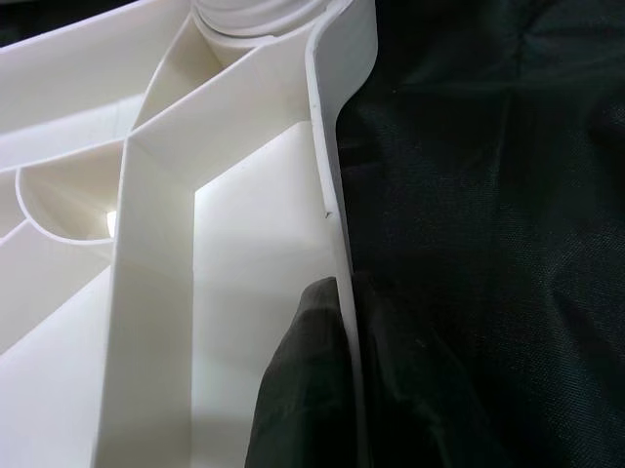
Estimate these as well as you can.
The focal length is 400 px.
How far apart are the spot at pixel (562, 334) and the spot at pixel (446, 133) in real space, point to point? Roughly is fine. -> 0.07 metres
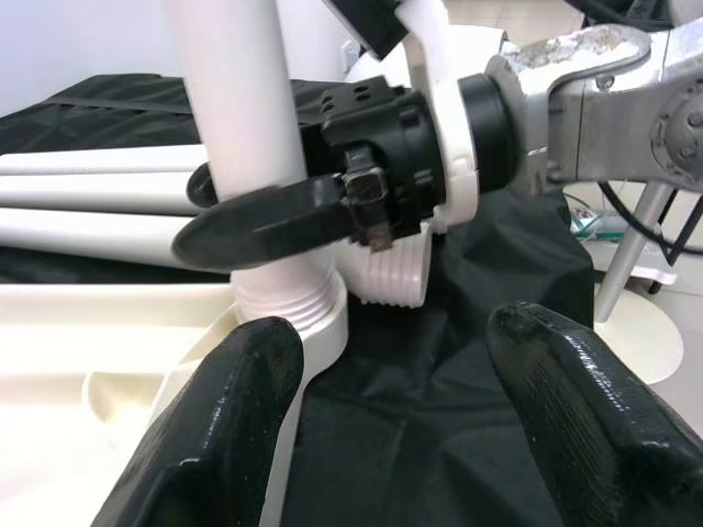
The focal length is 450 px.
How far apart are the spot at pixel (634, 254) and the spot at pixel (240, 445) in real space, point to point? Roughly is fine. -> 1.00 metres
